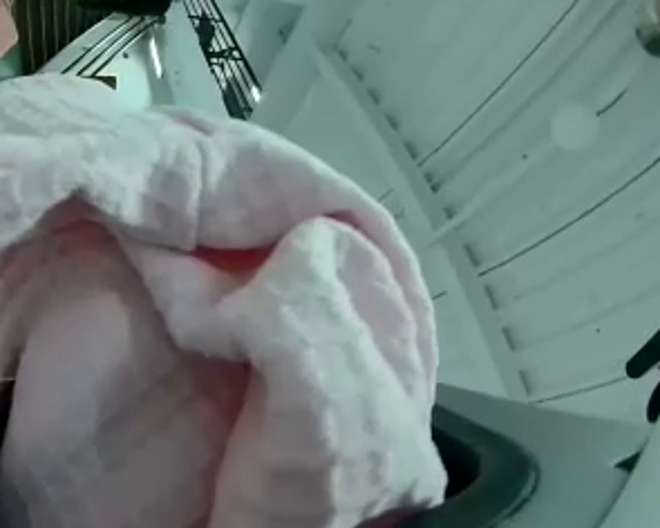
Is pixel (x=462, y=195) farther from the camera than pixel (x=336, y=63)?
no
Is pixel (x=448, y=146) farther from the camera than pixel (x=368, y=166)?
no
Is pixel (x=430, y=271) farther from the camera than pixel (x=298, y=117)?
no
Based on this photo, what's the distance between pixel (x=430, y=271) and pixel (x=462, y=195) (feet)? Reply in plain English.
My estimate is 1.5 feet.
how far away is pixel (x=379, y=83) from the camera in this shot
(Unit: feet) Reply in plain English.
That's 7.1 feet.
